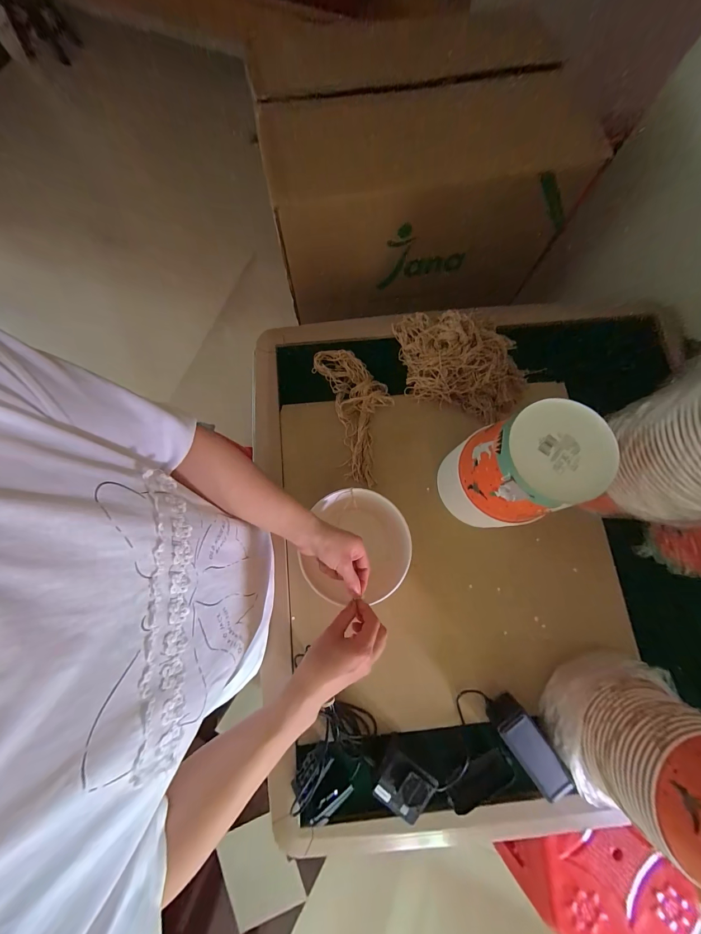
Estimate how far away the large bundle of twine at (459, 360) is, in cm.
60.2
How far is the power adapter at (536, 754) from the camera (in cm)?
48.6
